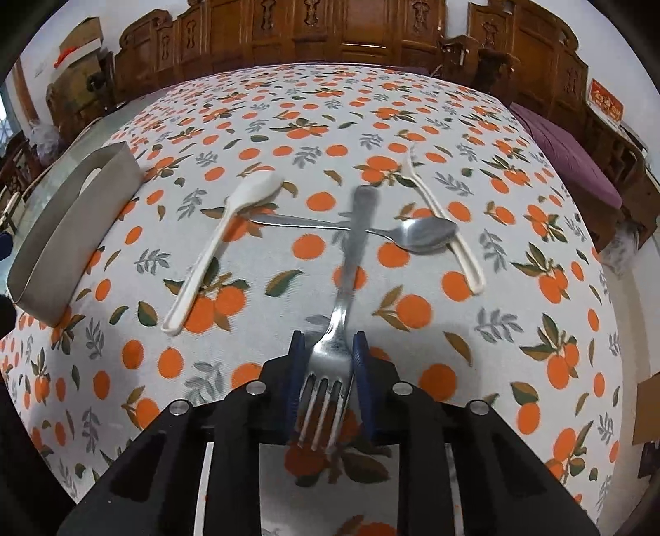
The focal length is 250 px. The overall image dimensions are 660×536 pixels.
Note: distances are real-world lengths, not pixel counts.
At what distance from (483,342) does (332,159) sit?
0.190 m

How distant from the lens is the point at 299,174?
202mm

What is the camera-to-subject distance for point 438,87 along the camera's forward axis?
36.2cm

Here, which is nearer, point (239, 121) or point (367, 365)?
point (367, 365)

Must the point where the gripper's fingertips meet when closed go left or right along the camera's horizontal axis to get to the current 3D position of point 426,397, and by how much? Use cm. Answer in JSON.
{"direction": "right", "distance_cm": 3.0}

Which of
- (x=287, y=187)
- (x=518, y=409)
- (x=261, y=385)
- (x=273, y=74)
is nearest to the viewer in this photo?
(x=261, y=385)

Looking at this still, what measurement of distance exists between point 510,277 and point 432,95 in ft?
1.199

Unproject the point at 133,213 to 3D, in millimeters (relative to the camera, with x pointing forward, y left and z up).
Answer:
(193, 195, 65)

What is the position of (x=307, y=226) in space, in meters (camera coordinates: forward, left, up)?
(0.171, 0.014, 0.035)

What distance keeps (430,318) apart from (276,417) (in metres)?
0.103

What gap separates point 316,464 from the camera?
9.9 cm

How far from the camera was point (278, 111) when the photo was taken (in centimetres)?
27.8

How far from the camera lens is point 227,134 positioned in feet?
0.826

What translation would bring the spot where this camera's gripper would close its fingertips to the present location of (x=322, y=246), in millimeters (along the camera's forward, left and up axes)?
(33, 5, 57)

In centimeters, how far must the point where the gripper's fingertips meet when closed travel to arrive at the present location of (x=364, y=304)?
3.2

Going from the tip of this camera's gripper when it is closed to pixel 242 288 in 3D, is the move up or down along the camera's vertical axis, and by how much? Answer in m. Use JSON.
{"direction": "up", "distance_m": 0.030}

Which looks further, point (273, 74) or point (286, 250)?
point (273, 74)

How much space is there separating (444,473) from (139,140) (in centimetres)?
51.3

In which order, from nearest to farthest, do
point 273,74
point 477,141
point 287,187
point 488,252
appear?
point 488,252, point 287,187, point 477,141, point 273,74

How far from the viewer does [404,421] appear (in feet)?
0.211

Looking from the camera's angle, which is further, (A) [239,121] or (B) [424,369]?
(A) [239,121]

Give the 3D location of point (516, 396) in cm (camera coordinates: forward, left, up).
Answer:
(10.7, -11.1, -7.0)

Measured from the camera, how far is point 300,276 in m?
0.151

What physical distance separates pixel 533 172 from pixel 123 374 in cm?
44.9

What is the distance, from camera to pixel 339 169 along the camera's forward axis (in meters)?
0.204

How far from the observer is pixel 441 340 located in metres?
0.129
